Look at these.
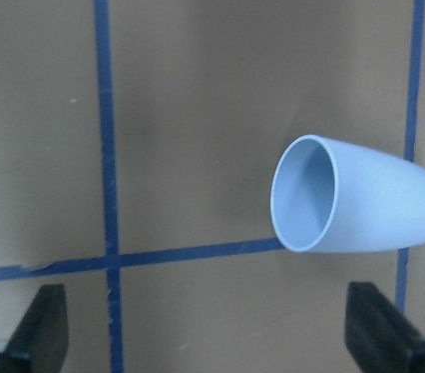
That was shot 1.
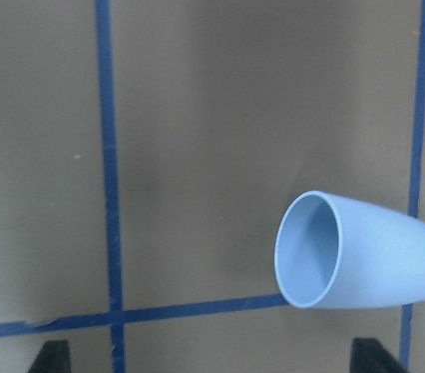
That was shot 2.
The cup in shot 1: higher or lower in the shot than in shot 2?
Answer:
Higher
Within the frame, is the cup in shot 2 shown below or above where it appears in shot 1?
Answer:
Below
